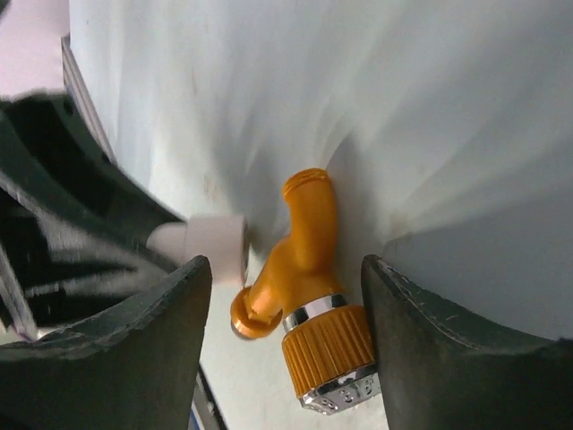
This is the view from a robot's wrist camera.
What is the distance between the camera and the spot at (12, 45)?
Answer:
53.6 cm
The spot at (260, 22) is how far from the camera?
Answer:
17.6 cm
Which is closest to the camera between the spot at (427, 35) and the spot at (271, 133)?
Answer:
the spot at (427, 35)
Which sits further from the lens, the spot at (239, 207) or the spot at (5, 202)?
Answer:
the spot at (239, 207)
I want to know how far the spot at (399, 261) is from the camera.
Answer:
13.8 cm
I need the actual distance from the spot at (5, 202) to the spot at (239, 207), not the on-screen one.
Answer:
11.2 cm
